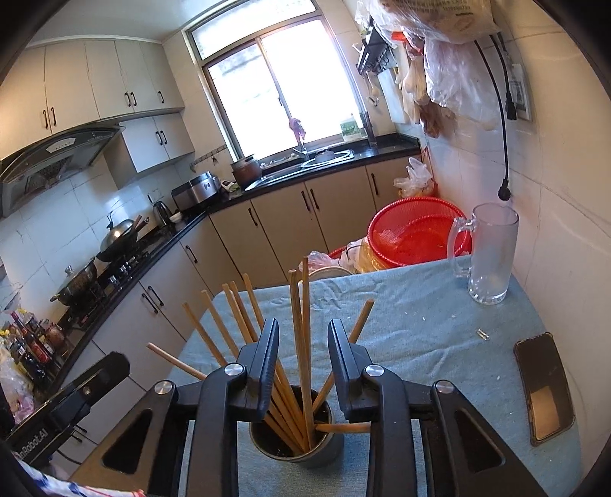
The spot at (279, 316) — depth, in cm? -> 46.1 centimetres
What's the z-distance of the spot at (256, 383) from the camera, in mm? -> 73 millimetres
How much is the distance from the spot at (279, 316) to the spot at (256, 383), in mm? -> 393 millimetres
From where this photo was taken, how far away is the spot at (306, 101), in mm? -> 1529 millimetres
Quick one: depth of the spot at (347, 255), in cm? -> 84.1 centimetres
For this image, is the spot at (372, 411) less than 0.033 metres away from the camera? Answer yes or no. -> no
